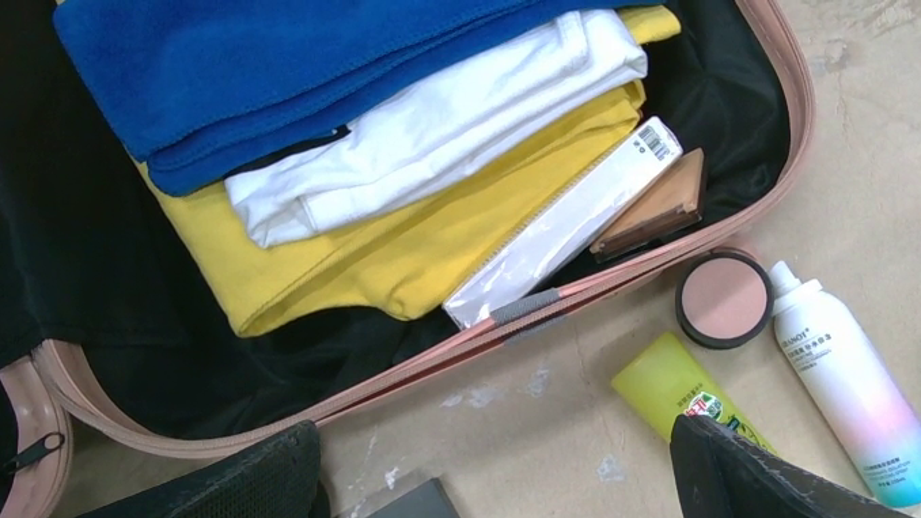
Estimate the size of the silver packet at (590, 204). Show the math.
True size ≈ 16.2 cm
Edges: (458, 325), (670, 132)
Size in the image = √((670 - 458)² + (325 - 132)²) = 287 px
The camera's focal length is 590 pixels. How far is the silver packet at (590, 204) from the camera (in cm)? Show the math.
Distance = focal length · true size / size in the image = 590 · 16.2 / 287 = 33.3 cm
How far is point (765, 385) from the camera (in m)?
0.373
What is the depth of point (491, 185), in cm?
32.8
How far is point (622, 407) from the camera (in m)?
0.367
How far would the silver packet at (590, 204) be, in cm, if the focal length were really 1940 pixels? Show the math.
Distance = focal length · true size / size in the image = 1940 · 16.2 / 287 = 109.5 cm
